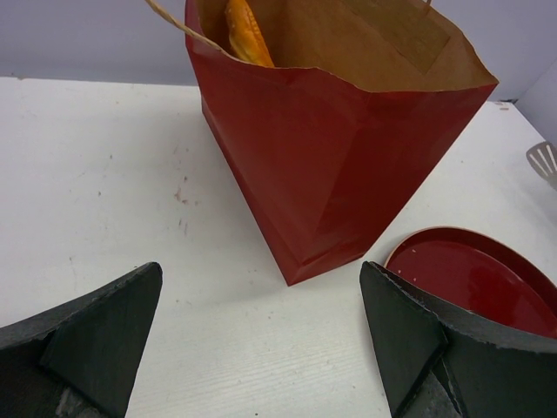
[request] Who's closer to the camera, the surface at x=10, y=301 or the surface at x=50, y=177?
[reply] The surface at x=10, y=301.
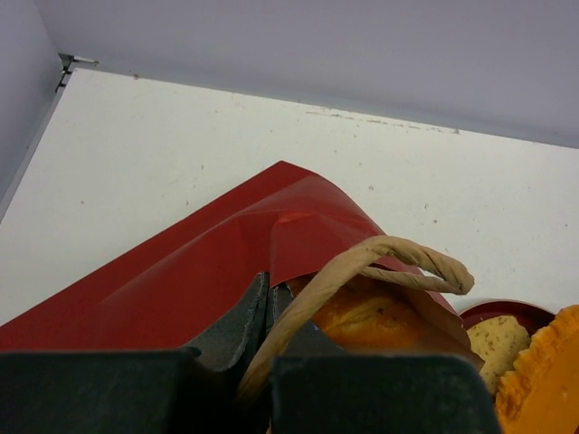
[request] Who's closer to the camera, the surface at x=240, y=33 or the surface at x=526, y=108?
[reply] The surface at x=240, y=33.
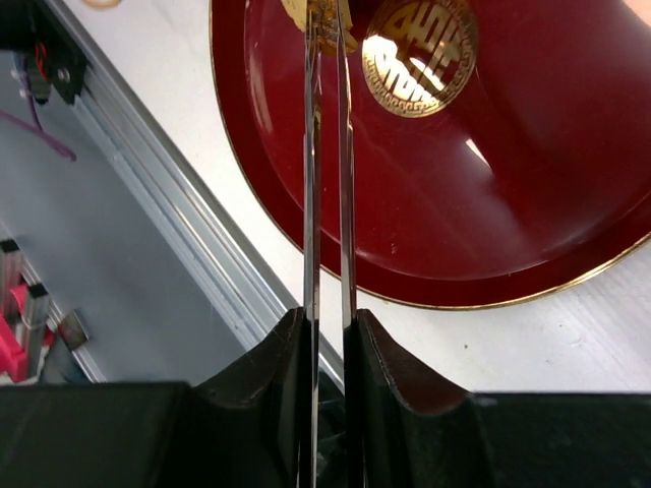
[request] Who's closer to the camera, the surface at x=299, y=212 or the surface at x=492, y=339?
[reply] The surface at x=492, y=339.
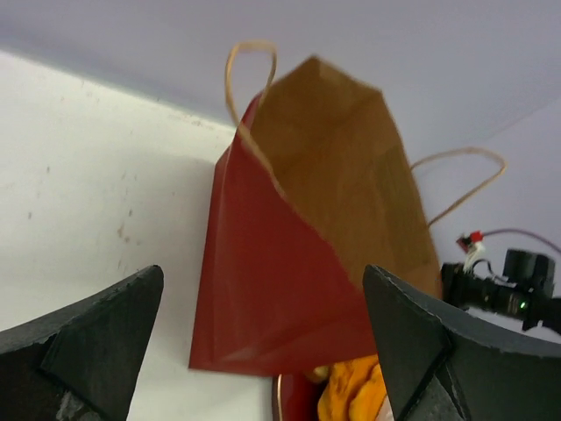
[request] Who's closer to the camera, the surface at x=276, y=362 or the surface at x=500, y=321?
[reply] The surface at x=276, y=362.
